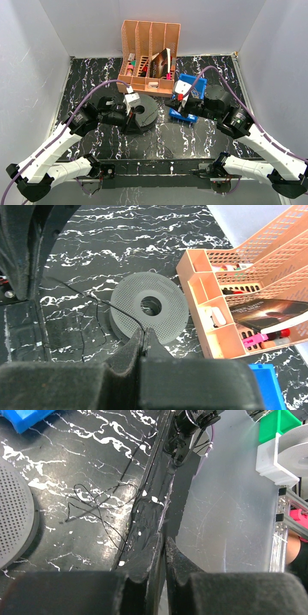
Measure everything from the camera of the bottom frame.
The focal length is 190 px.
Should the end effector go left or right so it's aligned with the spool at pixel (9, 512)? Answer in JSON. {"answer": "left"}
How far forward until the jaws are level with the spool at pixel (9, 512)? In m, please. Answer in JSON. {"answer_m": 0.085}
